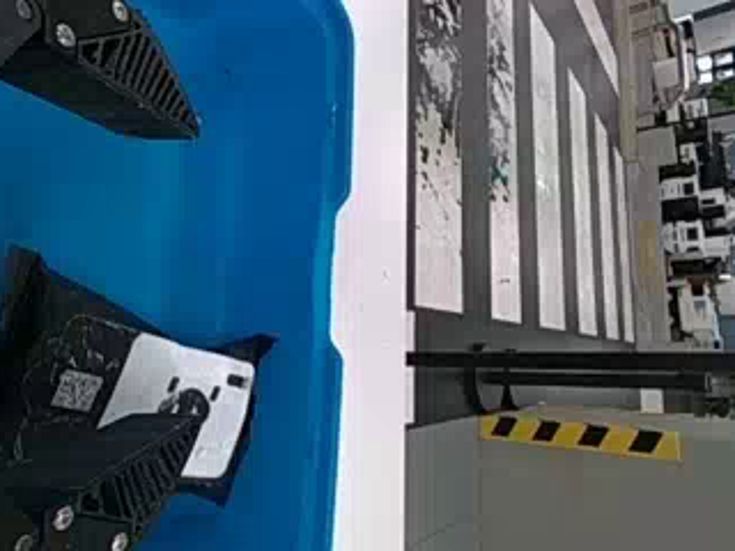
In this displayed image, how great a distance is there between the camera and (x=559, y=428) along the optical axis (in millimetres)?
1990

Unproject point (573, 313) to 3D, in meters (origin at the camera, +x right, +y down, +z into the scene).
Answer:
(1.471, 0.271, 3.527)

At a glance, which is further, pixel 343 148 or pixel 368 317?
pixel 368 317

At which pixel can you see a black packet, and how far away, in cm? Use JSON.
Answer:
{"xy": [93, 379], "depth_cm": 19.6}

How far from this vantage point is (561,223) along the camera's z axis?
349.9cm

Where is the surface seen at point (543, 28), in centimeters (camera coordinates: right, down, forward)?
(126.2, -177.7, 352.2)

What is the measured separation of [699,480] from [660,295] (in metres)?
5.133

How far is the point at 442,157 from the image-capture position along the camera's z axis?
2140mm

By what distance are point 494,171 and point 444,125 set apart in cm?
55.2

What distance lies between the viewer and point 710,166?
20.914 feet

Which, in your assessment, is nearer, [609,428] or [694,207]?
[609,428]

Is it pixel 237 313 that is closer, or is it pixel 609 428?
pixel 237 313

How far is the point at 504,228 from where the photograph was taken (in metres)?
2.638

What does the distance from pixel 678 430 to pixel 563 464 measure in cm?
44.5

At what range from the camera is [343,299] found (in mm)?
386

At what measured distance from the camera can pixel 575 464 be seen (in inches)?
75.92

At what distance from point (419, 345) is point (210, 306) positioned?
1631mm

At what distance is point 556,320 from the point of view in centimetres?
323.1
